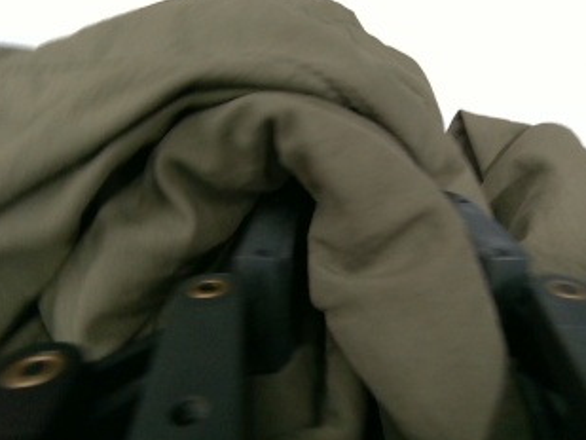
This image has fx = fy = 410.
**Question:** At what distance from the camera does point [33, 194] appear? Roughly is fine. Tell me briefly.
**Answer:** About 92 mm.

**Question:** Along the viewing direction, how far away is point [128, 192]? Roughly is fine. Tell me briefly.
**Answer:** About 93 mm.

**Question:** is point [545, 315] further away than 39 mm from cam
**Answer:** yes

**Question:** Depth to point [192, 175], please. Roughly is fine. Answer in a sentence.
**Answer:** Point [192, 175] sits about 88 mm away.

